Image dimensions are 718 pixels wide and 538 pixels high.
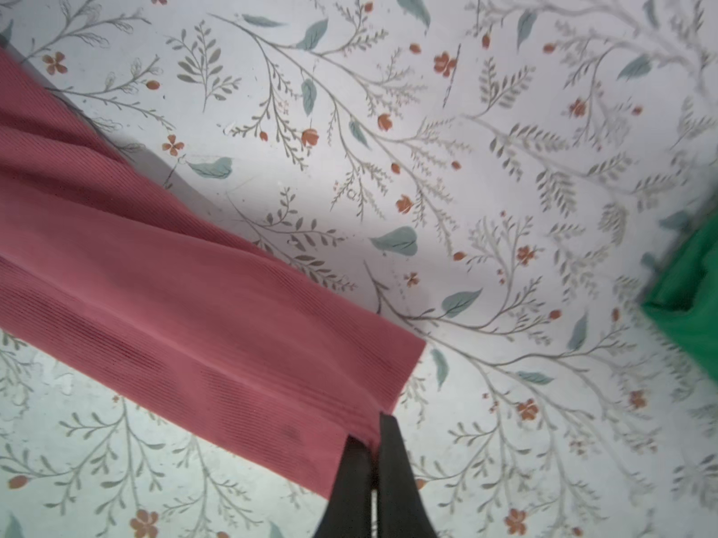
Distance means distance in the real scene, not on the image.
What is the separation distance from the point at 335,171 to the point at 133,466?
0.720 feet

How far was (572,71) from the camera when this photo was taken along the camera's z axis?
0.712ft

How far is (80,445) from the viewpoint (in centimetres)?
19.9

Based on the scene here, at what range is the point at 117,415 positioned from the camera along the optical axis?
7.87 inches

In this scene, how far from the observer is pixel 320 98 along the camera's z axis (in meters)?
0.206

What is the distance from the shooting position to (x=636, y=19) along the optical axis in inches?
8.66

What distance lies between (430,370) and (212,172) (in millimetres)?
194

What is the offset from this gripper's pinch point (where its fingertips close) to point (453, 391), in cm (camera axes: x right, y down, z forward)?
(6.3, 3.3, 11.7)

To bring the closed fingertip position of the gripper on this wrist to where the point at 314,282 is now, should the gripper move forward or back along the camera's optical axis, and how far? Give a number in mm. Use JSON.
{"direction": "forward", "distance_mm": 95}

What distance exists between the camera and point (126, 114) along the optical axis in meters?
0.199

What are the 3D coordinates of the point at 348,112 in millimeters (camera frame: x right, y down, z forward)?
(-7, -102, 207)

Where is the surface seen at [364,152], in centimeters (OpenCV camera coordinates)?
(0.4, -7.6, 20.8)

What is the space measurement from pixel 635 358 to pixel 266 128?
1.035ft

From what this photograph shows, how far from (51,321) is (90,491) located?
0.334 ft

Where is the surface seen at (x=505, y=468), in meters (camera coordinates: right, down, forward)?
(0.106, 0.135, 0.215)

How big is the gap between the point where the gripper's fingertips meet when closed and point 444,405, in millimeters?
136

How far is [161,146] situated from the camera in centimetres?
20.0

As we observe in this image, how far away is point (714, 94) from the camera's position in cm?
22.4

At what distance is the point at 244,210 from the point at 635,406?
1.046ft

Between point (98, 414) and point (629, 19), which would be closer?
point (98, 414)

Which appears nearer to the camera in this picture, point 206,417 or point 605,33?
point 206,417

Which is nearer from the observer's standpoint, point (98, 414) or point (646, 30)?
point (98, 414)

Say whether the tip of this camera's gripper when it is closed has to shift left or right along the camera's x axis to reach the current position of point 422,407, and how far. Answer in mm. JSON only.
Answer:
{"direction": "right", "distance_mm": 40}

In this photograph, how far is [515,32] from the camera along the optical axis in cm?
21.4

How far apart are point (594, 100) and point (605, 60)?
3.1 cm
